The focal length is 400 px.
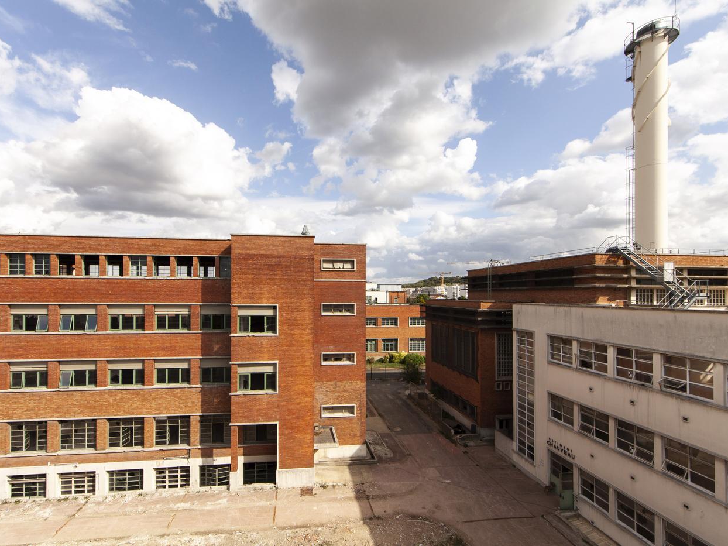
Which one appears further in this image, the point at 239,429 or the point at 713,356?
the point at 239,429

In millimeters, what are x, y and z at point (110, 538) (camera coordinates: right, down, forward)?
(-14030, 14715, 22106)

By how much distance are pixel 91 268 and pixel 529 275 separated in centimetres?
3534

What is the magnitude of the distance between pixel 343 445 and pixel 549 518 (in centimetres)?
1526

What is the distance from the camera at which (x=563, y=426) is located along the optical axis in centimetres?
2488

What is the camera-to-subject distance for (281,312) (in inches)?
1091

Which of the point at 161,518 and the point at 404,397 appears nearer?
the point at 161,518

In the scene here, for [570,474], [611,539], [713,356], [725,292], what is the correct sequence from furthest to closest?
[725,292] > [570,474] > [611,539] > [713,356]

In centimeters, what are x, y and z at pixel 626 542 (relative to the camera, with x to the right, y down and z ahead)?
(1307, 1345, 1960)

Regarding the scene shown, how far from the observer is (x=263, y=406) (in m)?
27.1

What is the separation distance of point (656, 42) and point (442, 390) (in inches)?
1481

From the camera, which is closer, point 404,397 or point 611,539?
point 611,539

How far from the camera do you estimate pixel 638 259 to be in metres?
28.7

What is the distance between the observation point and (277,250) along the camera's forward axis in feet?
91.3

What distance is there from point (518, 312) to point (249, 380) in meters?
20.4

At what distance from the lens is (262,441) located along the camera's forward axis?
28326 millimetres

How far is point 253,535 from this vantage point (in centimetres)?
2206

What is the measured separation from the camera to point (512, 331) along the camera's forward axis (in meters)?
33.1

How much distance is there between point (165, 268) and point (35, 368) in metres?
10.5

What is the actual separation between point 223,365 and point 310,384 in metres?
6.51

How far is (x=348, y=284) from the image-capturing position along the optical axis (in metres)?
33.2

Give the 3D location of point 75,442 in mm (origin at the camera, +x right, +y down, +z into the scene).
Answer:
(-19893, 11677, 27569)

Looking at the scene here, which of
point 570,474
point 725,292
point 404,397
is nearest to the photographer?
point 570,474
